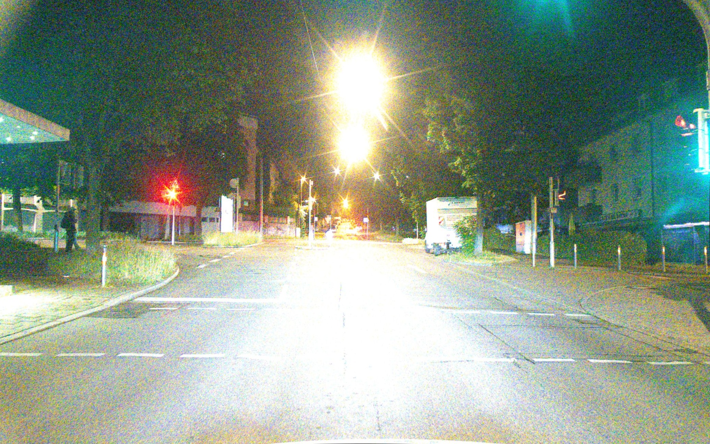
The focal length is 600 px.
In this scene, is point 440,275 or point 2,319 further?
point 440,275

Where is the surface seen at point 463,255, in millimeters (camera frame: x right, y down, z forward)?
(4929, 1675, 28630)

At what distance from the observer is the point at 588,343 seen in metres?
8.16

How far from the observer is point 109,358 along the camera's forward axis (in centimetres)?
689

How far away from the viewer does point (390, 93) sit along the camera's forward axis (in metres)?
43.5

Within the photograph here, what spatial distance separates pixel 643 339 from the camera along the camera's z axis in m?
8.64

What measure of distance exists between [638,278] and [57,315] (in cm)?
1549

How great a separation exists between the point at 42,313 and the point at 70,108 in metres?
7.31

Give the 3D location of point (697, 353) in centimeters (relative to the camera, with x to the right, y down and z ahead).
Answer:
(427, 163, 758)

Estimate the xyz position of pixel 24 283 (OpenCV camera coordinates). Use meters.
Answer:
(-7.66, 1.42, 13.62)

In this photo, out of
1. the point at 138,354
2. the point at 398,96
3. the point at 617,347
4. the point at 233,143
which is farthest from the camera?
the point at 233,143

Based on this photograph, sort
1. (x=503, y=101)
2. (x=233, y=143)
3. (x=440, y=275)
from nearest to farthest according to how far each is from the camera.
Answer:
(x=440, y=275)
(x=503, y=101)
(x=233, y=143)

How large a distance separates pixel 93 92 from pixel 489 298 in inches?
502

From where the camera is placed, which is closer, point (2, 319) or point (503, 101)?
point (2, 319)

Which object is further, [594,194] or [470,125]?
[594,194]

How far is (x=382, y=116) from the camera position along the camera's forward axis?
44.6 m

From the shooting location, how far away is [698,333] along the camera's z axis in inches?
349

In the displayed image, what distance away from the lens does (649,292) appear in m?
13.7

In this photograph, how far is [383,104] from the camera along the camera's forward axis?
43760 millimetres

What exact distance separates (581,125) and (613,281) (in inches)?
555

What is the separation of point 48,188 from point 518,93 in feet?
106

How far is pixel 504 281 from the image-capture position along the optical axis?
17621 millimetres

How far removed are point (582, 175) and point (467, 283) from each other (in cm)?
3078
